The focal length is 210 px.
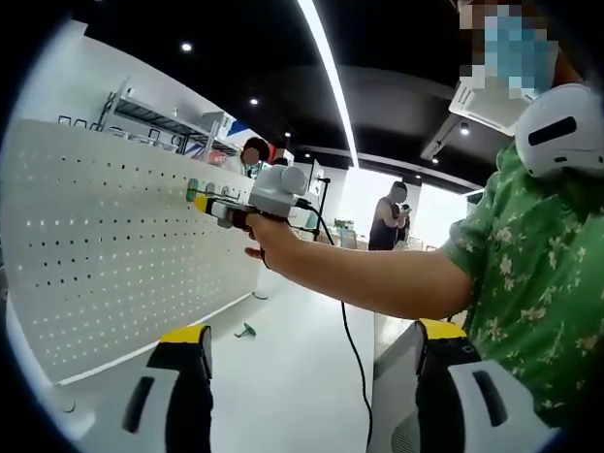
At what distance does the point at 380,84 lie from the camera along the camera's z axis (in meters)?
2.229

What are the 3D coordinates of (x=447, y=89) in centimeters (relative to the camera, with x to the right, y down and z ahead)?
(176.1, -170.6, 161.2)

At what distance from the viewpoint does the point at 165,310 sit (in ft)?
1.049

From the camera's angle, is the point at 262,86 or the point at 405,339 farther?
the point at 262,86

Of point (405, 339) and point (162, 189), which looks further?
point (405, 339)

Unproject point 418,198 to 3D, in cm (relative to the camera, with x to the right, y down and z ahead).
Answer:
(345.4, -85.5, 537.3)

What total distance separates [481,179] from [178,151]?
6689 mm

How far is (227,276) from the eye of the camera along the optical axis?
20.53 inches

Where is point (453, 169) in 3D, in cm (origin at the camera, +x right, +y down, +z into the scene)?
(385.9, -149.9, 406.5)

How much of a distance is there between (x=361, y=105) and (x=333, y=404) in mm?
3743

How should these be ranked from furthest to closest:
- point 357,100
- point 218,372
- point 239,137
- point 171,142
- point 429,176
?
1. point 429,176
2. point 239,137
3. point 357,100
4. point 171,142
5. point 218,372

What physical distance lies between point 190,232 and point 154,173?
5.78 inches

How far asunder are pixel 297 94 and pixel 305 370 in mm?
3725

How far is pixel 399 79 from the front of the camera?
185.4cm

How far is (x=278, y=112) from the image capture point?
3.887 metres

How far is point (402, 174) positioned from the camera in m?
5.467

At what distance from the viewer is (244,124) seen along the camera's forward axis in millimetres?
3794

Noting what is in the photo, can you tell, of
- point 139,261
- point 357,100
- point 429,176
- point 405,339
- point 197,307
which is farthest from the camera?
point 429,176

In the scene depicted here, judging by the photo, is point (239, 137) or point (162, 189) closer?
point (162, 189)

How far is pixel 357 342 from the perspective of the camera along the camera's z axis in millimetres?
488

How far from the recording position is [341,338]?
50.7cm

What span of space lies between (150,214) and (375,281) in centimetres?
34.4

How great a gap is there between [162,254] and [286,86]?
3452mm
